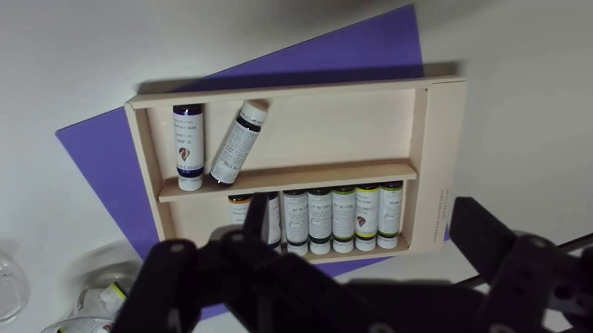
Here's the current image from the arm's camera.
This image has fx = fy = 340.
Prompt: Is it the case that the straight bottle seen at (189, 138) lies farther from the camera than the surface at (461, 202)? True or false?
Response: true

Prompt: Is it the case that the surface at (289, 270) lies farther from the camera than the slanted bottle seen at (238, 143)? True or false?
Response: false

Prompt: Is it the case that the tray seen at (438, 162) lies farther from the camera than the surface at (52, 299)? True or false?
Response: false

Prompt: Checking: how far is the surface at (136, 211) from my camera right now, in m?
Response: 0.340 meters

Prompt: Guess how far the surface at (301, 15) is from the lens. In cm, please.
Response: 28.0 centimeters

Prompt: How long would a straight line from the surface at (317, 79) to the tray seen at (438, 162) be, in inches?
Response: 5.4 inches

